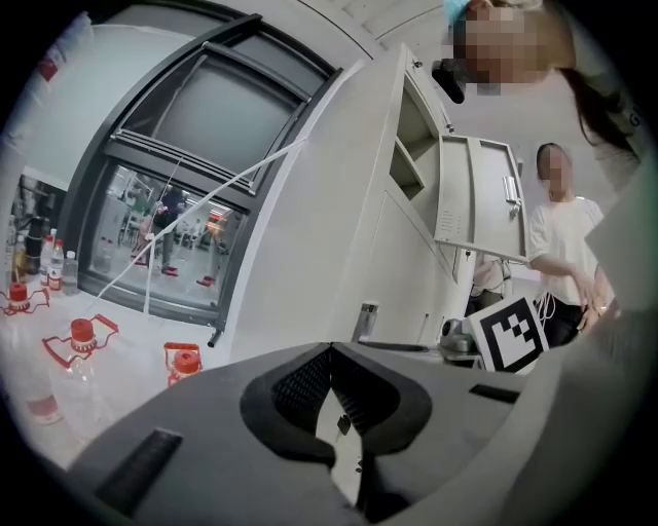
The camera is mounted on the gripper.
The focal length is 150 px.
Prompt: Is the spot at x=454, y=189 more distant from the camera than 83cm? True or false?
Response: false

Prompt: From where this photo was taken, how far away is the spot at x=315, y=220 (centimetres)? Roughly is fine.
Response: 24cm

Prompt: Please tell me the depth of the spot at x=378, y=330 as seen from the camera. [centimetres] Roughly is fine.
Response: 22cm

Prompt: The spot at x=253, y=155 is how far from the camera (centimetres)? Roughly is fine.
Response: 74cm

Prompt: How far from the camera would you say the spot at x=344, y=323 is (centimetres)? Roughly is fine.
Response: 17cm

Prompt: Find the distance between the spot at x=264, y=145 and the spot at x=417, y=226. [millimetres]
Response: 989mm

